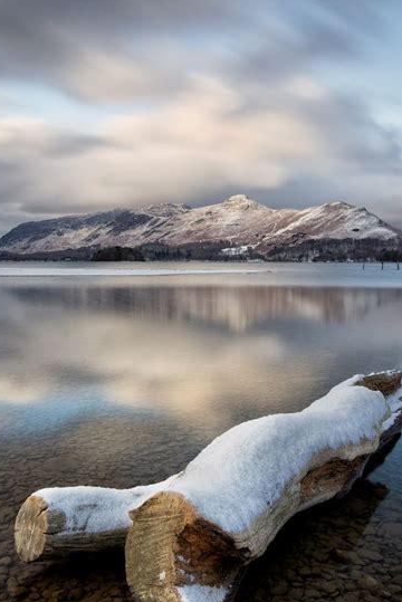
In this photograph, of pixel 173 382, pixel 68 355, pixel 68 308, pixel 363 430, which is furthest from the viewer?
pixel 68 308

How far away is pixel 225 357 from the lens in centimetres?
1886

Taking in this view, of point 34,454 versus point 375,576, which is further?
point 34,454

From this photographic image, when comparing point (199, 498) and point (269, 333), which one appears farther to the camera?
point (269, 333)

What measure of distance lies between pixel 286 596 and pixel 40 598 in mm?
2778

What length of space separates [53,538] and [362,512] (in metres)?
4.47

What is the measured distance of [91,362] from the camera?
18.1 meters

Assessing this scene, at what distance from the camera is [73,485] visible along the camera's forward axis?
8.58 meters

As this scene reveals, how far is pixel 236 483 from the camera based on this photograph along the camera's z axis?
6.21 metres

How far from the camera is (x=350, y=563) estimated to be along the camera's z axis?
6.63 metres

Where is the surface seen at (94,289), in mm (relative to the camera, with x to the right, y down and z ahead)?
(-11552, -1189, 56770)

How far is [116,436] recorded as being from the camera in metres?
10.8

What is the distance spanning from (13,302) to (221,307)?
17.0 m

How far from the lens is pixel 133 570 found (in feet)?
19.3

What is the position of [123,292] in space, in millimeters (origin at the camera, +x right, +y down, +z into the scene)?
(-7907, -891, 53402)

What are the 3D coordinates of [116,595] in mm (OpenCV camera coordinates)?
(-959, 3354, 6051)

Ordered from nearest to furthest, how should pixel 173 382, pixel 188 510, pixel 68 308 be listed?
pixel 188 510, pixel 173 382, pixel 68 308

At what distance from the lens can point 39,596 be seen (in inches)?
237

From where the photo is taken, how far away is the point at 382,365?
17.8 metres

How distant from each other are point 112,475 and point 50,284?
62.7 metres

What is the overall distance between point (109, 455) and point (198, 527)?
4.56 meters

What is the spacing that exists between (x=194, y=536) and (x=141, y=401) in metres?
7.78

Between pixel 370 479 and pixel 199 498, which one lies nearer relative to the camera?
pixel 199 498
